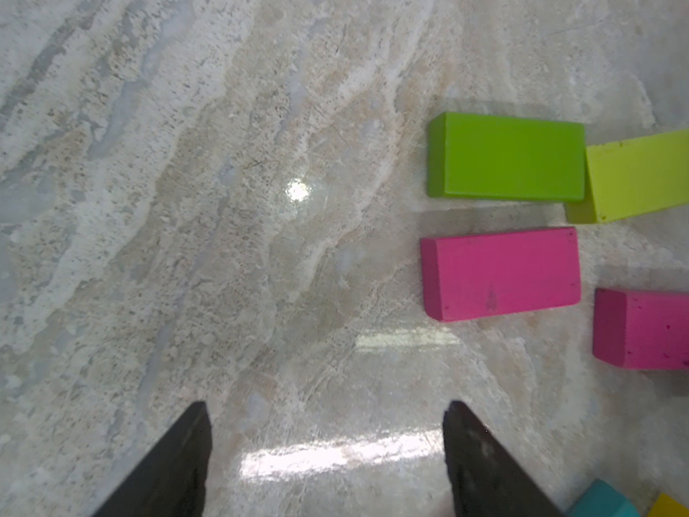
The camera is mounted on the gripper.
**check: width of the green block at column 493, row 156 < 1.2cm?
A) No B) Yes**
A)

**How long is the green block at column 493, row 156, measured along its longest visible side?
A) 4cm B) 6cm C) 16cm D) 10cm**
B)

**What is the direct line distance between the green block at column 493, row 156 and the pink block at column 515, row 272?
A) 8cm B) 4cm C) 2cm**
B)

